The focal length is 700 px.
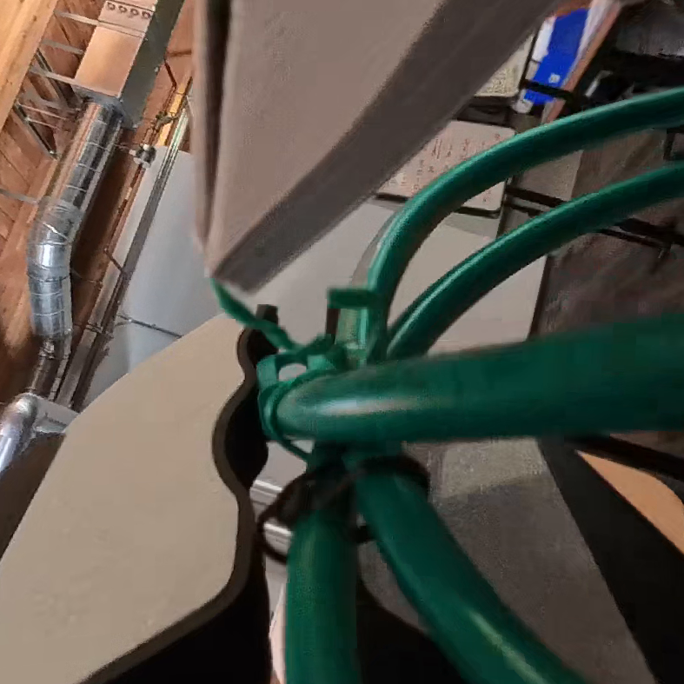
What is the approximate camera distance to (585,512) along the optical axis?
0.082m

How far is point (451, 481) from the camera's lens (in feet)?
0.282

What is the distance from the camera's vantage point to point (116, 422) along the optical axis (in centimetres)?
9.3

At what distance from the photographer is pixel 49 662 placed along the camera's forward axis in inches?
2.45

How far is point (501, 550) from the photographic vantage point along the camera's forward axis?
0.251 feet
